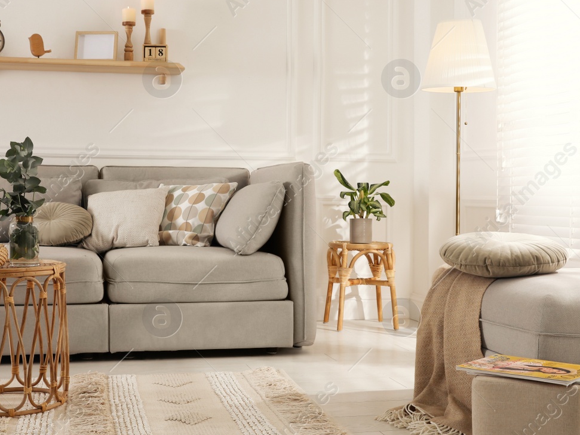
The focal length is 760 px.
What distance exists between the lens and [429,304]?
2.55 metres

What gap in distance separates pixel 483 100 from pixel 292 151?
1.10 metres

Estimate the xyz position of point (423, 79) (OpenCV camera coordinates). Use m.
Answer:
(0.64, -0.66, 3.64)

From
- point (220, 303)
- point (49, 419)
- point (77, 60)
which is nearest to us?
point (49, 419)

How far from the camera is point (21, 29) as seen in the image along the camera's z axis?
158 inches

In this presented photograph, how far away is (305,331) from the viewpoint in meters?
3.42

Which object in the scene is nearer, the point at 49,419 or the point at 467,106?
the point at 49,419

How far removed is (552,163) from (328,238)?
1.41 m

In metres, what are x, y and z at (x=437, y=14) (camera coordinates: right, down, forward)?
(0.83, -1.14, 4.22)

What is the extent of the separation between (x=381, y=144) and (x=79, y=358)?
215 centimetres

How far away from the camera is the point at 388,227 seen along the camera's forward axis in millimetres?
4482

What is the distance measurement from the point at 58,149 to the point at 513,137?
237 cm

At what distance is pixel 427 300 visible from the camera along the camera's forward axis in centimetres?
256

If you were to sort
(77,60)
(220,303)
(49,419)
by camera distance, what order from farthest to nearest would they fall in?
1. (77,60)
2. (220,303)
3. (49,419)

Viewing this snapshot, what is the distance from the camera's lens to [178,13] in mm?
4209

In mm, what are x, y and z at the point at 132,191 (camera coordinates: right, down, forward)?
(-754, -125, 3629)

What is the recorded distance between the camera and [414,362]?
3.21m

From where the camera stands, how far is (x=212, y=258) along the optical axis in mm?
3315

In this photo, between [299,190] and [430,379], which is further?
[299,190]

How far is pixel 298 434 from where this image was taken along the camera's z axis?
2259 mm

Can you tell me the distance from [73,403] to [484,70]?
2.28 metres

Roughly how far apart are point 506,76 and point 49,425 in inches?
106

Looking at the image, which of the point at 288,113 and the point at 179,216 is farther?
the point at 288,113
